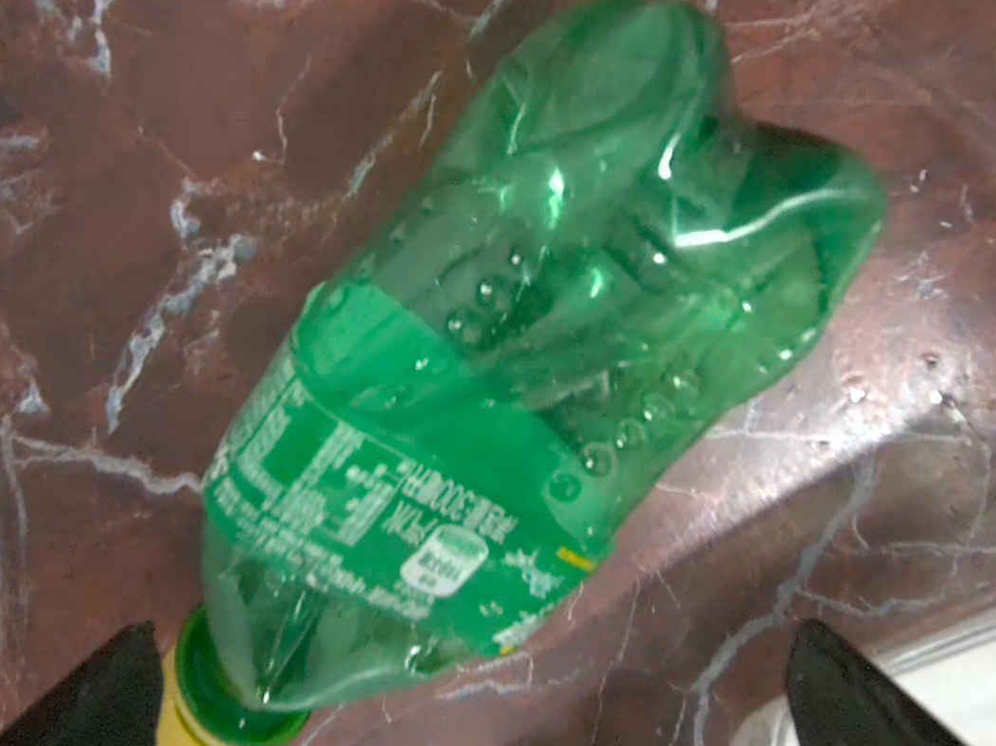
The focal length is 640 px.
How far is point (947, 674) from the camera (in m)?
0.14
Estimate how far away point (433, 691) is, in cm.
15.3
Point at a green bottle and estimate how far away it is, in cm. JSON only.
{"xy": [620, 254], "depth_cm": 8.3}
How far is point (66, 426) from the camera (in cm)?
14.8
